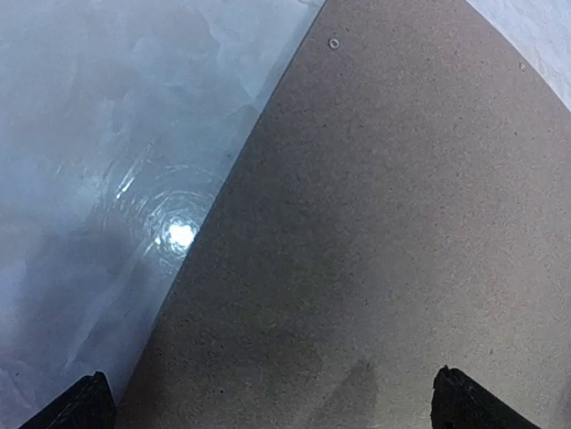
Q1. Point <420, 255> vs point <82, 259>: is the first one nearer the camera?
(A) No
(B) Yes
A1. (A)

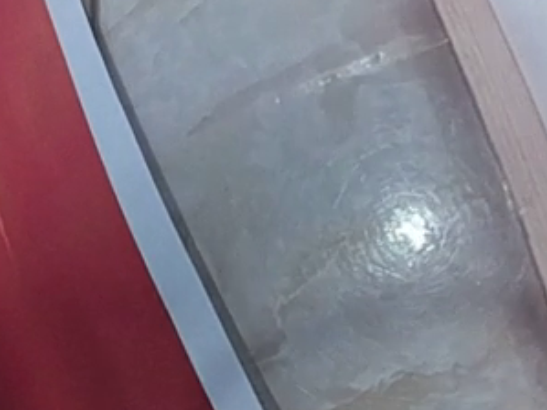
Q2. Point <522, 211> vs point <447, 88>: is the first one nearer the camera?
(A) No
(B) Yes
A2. (B)

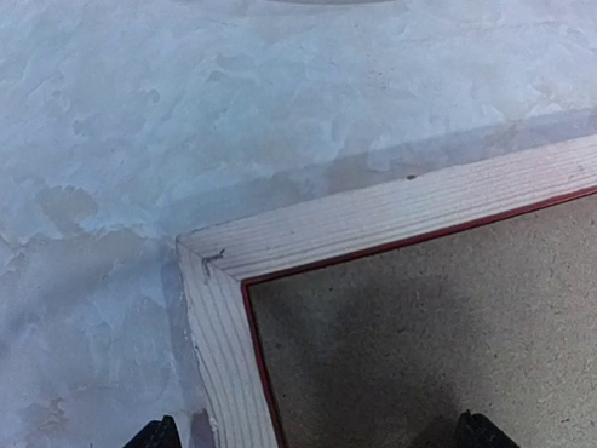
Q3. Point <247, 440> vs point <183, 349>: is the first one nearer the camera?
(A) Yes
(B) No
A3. (A)

